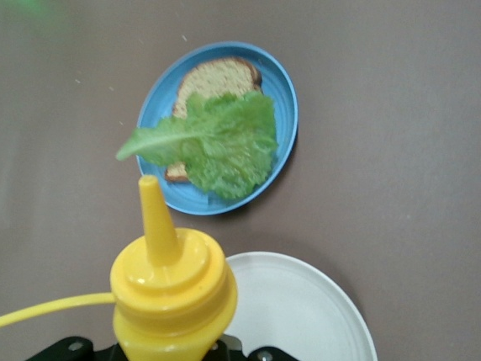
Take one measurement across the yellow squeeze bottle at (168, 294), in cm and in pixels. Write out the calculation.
True size ≈ 4.3 cm
Edge pixels: (110, 276), (233, 315)
Apparent size = √((233 − 110)² + (315 − 276)²) = 129 px
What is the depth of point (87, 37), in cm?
51.3
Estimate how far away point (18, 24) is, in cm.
59.8
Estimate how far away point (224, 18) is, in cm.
40.7
